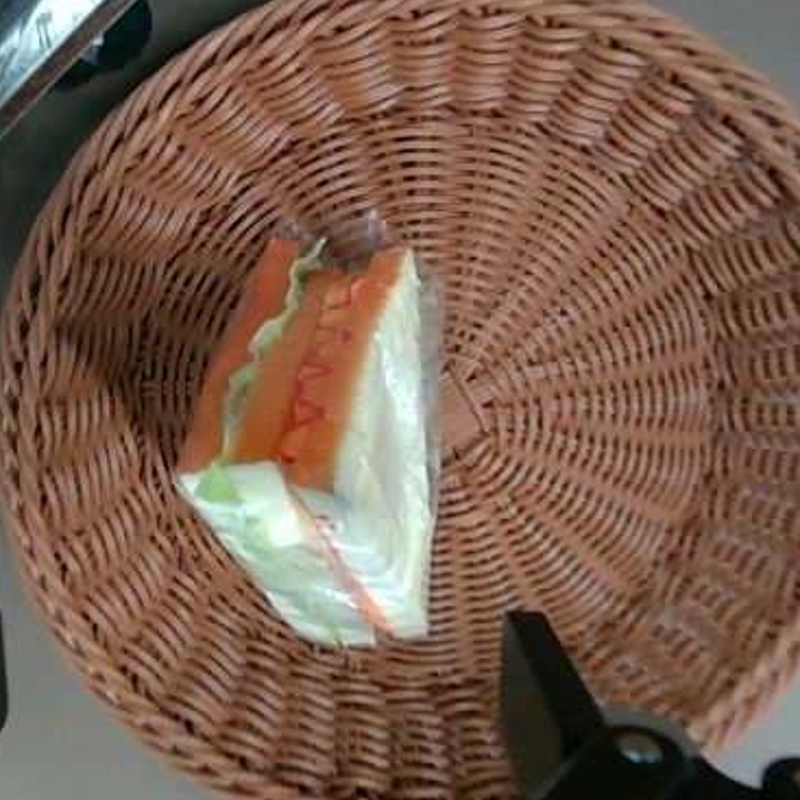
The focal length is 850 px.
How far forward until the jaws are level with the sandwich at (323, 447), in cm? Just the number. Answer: 4.2
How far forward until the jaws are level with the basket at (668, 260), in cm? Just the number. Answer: 15.4
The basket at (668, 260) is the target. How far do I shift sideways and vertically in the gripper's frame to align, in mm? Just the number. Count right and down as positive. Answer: (139, -62)
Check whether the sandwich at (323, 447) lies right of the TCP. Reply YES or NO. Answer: YES.
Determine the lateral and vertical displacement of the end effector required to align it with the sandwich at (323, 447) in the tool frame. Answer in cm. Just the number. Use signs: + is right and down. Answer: (1.3, -2.4)
